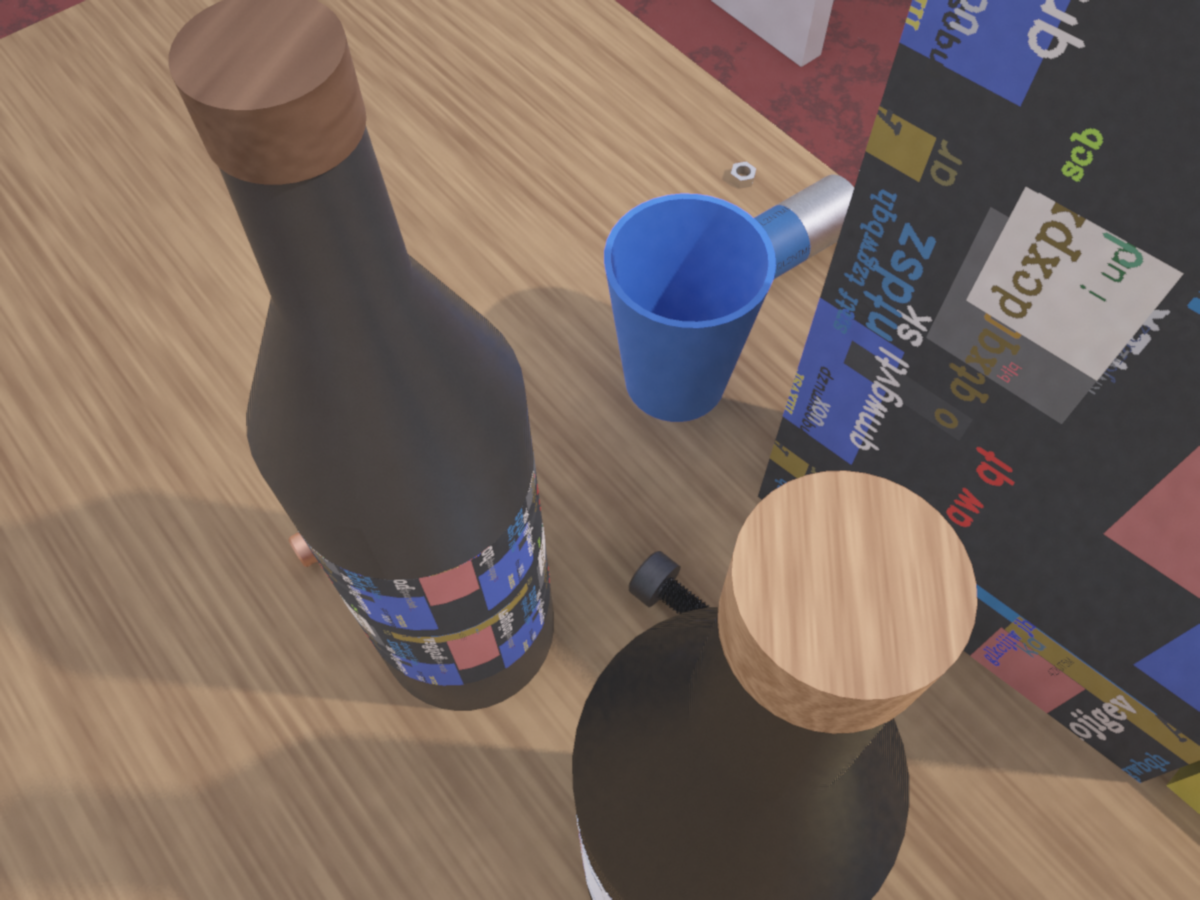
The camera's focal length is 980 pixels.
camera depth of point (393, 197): 0.55 metres
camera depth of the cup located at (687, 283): 0.47 metres
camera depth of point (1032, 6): 0.21 metres
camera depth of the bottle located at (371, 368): 0.22 metres
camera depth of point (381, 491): 0.24 metres
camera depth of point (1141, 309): 0.24 metres
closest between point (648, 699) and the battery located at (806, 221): Point (648, 699)
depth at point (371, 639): 0.36 metres
